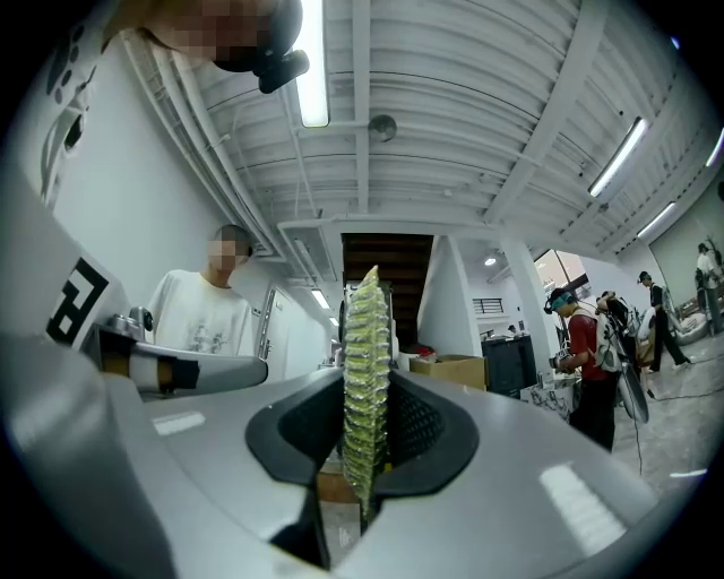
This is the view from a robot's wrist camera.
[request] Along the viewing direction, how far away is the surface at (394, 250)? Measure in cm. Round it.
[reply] Around 243 centimeters.
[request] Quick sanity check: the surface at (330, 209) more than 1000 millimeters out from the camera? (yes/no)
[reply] Yes.
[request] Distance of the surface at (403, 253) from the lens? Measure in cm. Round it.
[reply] Around 244 centimeters.
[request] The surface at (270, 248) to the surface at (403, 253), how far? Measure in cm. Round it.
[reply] Around 189 centimeters.
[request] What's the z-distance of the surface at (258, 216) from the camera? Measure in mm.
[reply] Around 1668 millimeters.
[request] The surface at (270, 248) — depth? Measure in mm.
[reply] Around 2178 millimeters.
